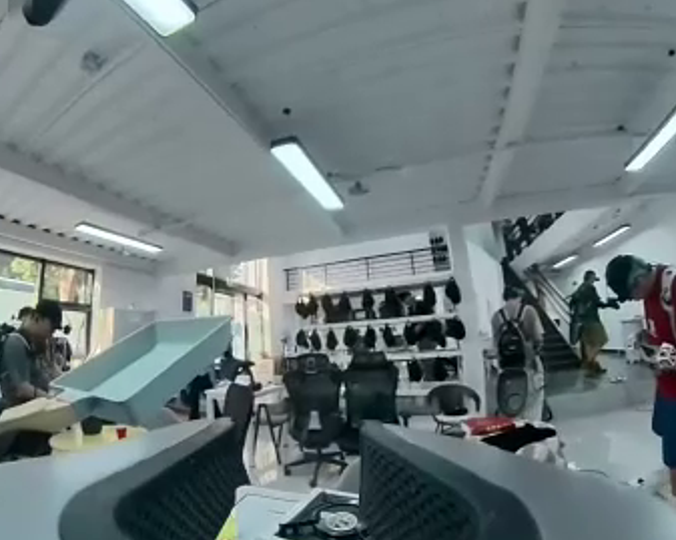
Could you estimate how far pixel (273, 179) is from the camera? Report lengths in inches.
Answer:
120.1 inches
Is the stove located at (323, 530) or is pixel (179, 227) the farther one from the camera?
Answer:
Pixel (179, 227)
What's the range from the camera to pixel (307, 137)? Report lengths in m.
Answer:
2.448 metres
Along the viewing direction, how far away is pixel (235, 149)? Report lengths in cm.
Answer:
246.2 centimetres
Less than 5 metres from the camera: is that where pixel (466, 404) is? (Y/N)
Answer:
Y
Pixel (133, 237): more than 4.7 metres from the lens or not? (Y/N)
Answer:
N
